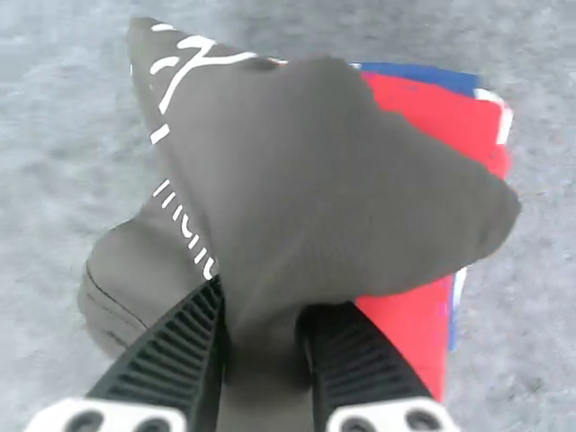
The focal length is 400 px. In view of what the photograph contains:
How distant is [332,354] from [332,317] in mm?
15

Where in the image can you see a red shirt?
[422,127]

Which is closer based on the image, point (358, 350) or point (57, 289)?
point (358, 350)

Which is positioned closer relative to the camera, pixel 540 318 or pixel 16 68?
pixel 16 68

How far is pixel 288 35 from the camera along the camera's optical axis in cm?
26.2

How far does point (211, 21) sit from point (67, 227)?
6.22 inches

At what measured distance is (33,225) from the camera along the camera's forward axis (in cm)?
25.3

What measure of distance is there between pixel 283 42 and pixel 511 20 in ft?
0.512

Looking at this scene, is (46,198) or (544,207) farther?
(544,207)

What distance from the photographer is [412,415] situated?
0.075 metres

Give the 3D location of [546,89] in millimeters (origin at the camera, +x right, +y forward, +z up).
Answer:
(172, 280, 87)

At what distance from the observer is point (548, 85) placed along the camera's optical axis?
0.918 ft

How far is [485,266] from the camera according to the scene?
0.934 ft

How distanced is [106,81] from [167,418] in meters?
0.236

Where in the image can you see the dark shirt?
[324, 180]

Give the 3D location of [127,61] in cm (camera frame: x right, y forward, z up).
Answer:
(-10.5, 25.2, 9.6)

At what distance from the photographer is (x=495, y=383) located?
0.951 feet

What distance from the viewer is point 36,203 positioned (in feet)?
0.828

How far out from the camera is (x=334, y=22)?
26.4 cm
